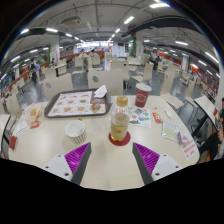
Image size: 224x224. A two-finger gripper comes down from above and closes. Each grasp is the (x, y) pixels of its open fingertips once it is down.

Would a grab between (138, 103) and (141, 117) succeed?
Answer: No

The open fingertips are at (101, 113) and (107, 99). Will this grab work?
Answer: No

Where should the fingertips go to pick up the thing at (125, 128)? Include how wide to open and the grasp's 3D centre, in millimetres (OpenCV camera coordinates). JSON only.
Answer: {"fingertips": [[109, 113], [133, 105]], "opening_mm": 76, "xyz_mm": [27, -7, 233]}

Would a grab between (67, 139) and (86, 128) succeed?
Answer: Yes

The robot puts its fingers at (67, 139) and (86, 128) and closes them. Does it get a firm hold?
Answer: Yes

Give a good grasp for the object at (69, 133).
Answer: [[67, 138], [87, 129]]

